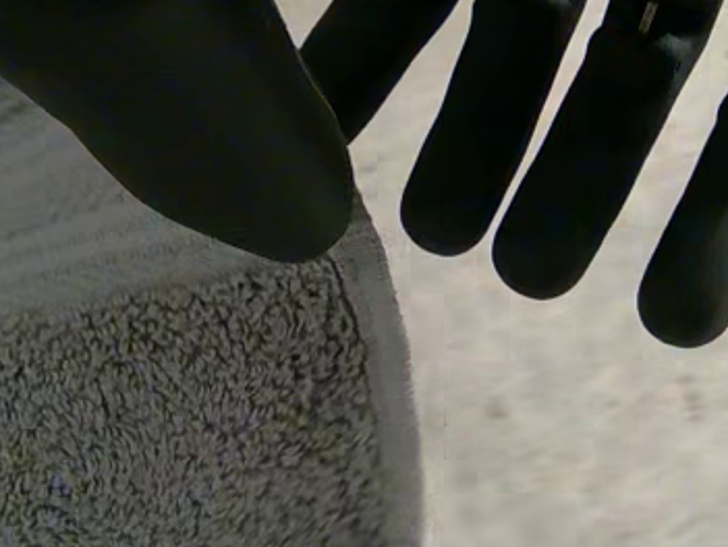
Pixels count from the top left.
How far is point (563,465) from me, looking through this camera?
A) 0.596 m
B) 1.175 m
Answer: A
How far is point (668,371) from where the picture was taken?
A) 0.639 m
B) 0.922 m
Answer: A
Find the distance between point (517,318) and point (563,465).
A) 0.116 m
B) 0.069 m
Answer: A
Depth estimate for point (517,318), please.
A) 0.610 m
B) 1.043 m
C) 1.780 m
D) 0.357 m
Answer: A
